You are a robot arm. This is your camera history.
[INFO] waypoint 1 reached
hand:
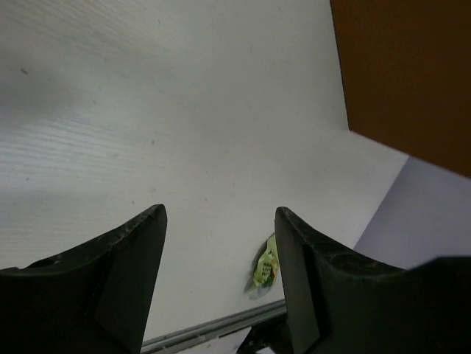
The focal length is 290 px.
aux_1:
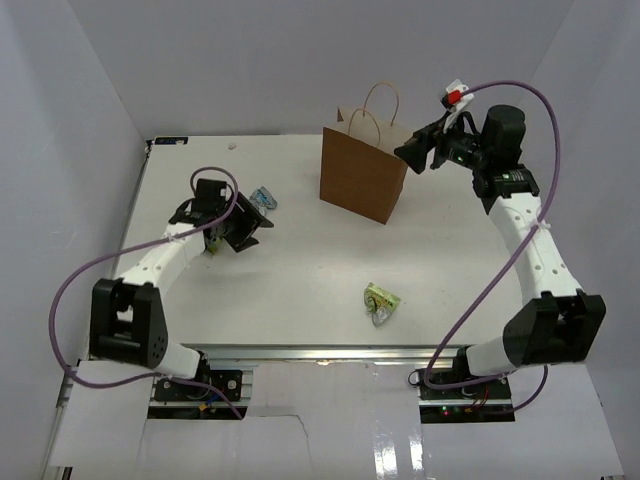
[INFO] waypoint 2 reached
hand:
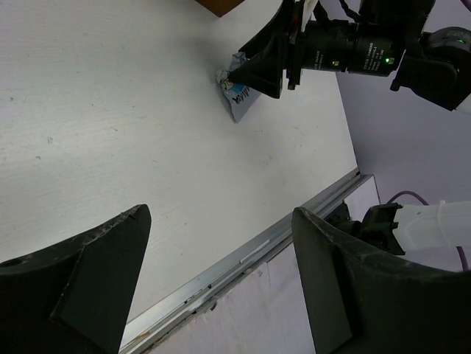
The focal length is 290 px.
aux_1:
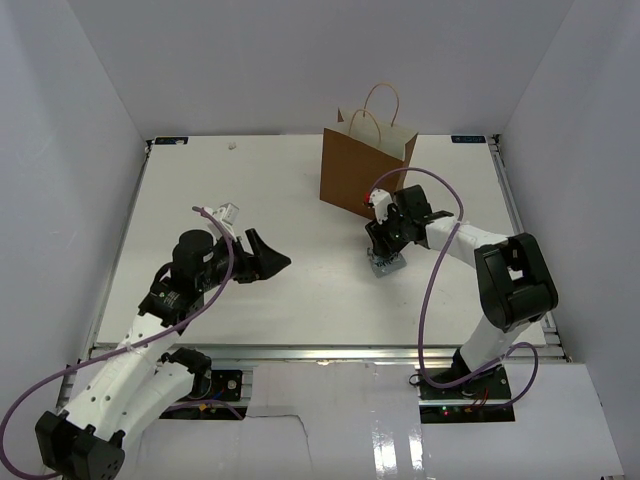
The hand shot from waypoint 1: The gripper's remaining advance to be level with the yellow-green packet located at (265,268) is 9 cm.
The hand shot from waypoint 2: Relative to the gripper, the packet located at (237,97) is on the right.
